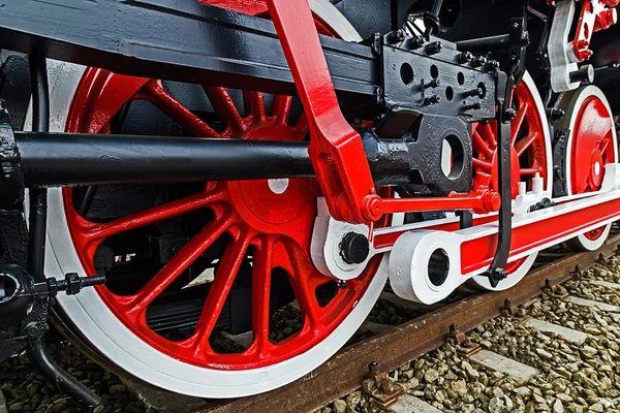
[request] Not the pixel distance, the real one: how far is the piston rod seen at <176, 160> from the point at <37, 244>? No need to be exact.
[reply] Approx. 0.4 m.
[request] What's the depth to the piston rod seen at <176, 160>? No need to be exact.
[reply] Approx. 1.6 m.
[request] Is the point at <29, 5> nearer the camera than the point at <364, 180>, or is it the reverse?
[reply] The point at <29, 5>.
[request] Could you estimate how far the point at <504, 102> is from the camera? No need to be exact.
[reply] Approx. 2.4 m.
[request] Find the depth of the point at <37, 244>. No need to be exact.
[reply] Approx. 1.5 m.
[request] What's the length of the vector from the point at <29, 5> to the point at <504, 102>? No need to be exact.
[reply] Approx. 1.7 m.
